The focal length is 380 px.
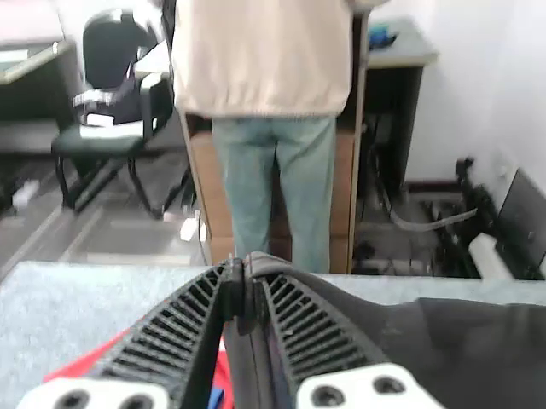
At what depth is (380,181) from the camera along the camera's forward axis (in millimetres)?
1932

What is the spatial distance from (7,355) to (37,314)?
7.7 centimetres

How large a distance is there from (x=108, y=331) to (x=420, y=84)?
4.752 feet

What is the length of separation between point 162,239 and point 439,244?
3.982 feet

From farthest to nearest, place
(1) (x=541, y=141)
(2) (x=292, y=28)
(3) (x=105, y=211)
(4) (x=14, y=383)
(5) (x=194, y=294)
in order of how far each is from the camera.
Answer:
(3) (x=105, y=211), (1) (x=541, y=141), (2) (x=292, y=28), (4) (x=14, y=383), (5) (x=194, y=294)

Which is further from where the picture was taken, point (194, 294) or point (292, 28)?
point (292, 28)

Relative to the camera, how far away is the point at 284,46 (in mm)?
851

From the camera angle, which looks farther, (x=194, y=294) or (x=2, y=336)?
(x=2, y=336)

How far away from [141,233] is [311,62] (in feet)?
4.272

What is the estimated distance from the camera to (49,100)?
195.4 cm

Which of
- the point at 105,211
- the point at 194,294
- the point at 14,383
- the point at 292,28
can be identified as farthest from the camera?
the point at 105,211

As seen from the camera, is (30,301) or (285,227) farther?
(285,227)

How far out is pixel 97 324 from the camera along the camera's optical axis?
21.99 inches

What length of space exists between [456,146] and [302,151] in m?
0.938

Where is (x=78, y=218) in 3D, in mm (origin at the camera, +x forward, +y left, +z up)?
(2061, 1030, -64)

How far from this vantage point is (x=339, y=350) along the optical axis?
0.088 metres

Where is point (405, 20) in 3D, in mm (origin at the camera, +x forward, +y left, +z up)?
(1454, -501, 698)

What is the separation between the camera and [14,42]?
1.910m

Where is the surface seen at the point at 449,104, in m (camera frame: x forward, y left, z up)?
(1.549, -0.708, 0.409)

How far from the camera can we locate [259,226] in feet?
3.895

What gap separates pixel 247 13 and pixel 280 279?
2.733ft

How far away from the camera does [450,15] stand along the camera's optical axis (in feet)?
4.614

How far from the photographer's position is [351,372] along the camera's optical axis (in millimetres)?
76
